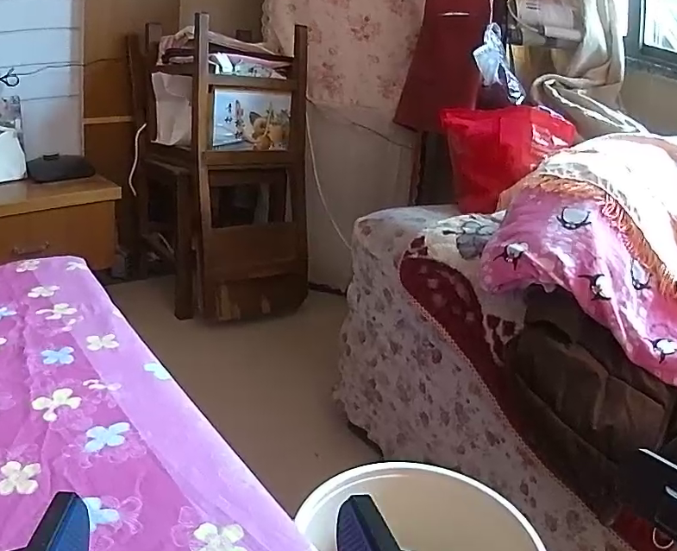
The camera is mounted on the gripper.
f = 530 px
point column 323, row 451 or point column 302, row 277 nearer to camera point column 323, row 451
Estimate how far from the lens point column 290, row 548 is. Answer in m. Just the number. 0.32
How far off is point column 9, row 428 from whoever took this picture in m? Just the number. 0.37
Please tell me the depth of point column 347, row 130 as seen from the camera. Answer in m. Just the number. 1.72
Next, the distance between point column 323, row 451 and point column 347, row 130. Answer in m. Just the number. 1.05
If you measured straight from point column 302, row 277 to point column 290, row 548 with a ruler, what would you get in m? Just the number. 1.38
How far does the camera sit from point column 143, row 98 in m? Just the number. 1.63
